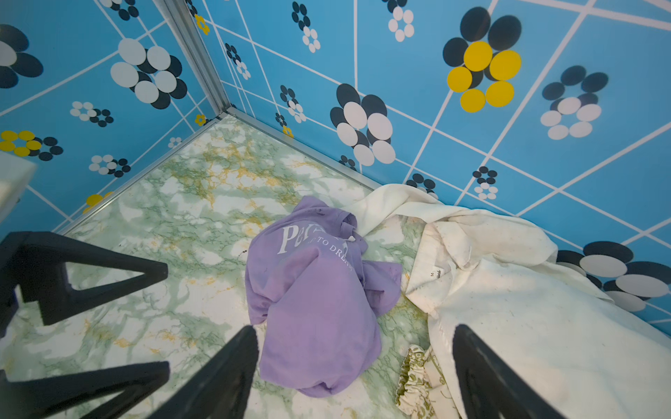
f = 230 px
<question>Would the right arm have the shorter reach to the cream-white cloth at 592,358, if arms stood at the photo's left and right edges?</question>
<answer>yes</answer>
<question>Would the part of the cream-white cloth at 592,358 be in the half of this photo touching the neighbouring image if the neighbour went on the right?</question>
<answer>yes</answer>
